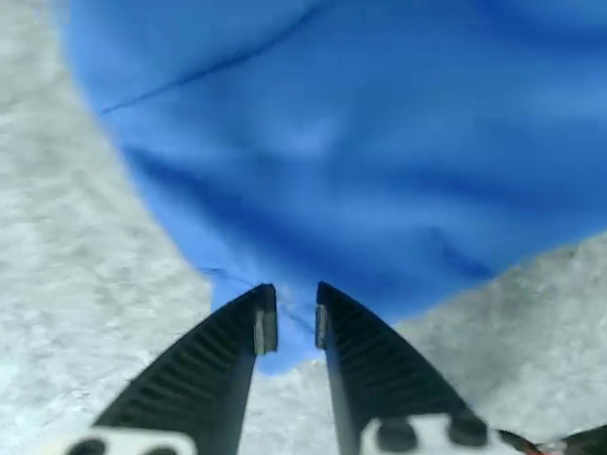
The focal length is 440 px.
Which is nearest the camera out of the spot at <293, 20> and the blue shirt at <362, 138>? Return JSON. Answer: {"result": "spot at <293, 20>"}
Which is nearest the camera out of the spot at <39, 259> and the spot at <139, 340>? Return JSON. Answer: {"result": "spot at <39, 259>"}
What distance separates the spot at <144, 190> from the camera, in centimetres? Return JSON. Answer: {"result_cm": 15.2}
